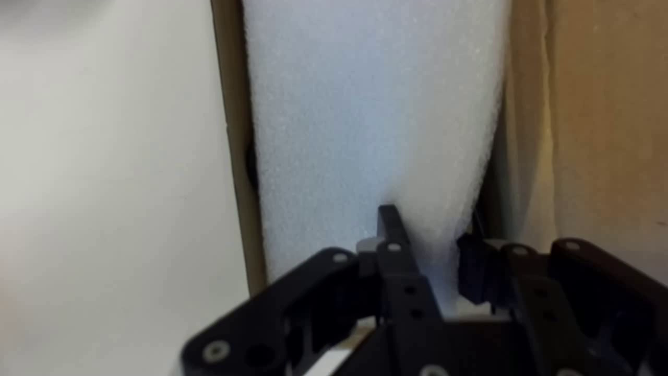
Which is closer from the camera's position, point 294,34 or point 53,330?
point 294,34

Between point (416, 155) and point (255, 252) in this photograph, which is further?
point (255, 252)

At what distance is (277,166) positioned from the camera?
8.23 inches

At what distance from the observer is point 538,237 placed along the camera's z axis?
202mm

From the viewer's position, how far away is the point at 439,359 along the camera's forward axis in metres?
0.073

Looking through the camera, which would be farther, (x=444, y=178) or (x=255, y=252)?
(x=255, y=252)

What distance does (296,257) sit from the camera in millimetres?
211

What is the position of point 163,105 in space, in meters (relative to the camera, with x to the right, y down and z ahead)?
(-0.101, -0.049, 0.223)

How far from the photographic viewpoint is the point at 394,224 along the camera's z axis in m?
0.150

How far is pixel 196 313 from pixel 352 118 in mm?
154

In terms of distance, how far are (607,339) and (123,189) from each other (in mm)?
243

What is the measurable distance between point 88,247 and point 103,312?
4.3 centimetres

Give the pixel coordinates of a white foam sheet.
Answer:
(334, 130)

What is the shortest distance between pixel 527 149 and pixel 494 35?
6.1cm

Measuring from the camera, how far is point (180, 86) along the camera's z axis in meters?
0.220

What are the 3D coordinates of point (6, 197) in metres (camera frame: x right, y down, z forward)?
(-0.208, 0.005, 0.241)

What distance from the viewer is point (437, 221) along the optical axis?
7.13 inches

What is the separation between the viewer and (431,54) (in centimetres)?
17.5
